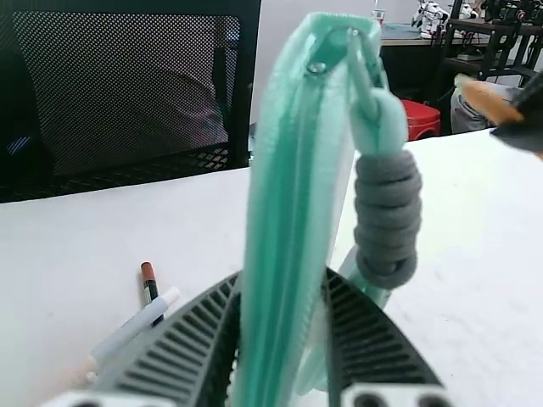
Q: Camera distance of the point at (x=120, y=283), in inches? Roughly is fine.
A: Estimated at 12 inches.
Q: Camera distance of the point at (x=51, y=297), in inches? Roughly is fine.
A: Estimated at 11 inches.
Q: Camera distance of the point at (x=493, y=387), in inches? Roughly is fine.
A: Estimated at 11 inches.
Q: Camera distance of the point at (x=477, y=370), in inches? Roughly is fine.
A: Estimated at 12 inches.
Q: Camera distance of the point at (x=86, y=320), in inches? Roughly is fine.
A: Estimated at 11 inches.
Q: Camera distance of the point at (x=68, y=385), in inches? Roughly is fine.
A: Estimated at 9 inches.
